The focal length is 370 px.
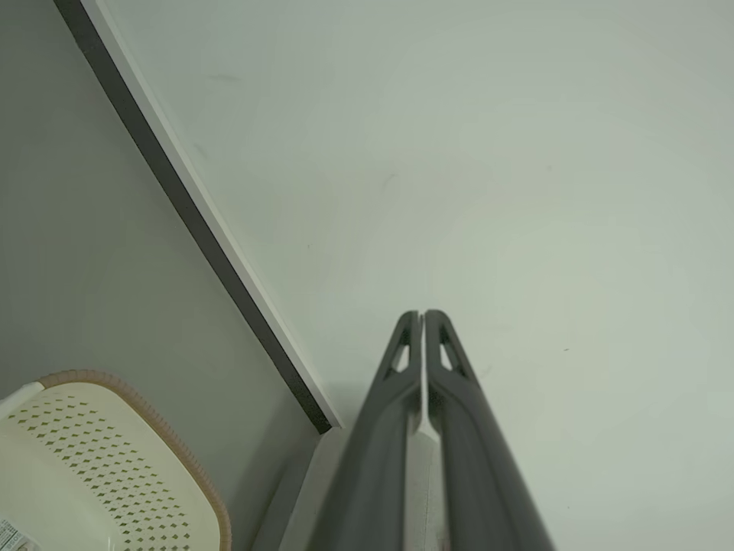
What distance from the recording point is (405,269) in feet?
2.168

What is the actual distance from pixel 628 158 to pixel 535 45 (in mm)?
209

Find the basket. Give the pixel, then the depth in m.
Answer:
(63, 467), 0.417 m

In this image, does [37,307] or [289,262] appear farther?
[289,262]

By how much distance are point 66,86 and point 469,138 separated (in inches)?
22.36

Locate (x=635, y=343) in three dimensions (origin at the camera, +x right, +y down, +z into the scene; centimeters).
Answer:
(50.6, 12.9, 63.8)

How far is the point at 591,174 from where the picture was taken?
523 mm

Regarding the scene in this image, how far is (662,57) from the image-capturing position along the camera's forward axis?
43.6 centimetres

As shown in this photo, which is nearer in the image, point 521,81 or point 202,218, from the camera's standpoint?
point 521,81

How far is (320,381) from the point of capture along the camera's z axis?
84.3cm

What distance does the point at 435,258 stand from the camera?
0.639 meters

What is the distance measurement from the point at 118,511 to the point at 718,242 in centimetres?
91.7

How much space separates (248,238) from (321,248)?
0.132m

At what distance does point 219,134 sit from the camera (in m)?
0.612

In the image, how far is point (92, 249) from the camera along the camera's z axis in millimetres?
544

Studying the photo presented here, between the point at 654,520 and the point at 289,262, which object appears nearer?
the point at 289,262

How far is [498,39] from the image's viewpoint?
0.472 m

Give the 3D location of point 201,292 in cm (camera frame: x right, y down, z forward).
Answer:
(-29.3, 3.2, 70.1)
